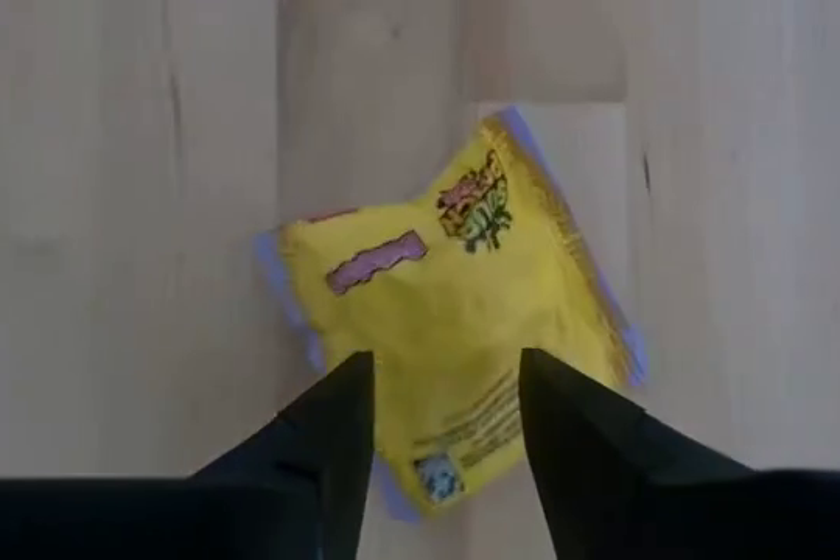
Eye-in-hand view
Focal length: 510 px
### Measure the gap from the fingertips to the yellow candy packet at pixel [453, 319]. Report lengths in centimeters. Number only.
1.2

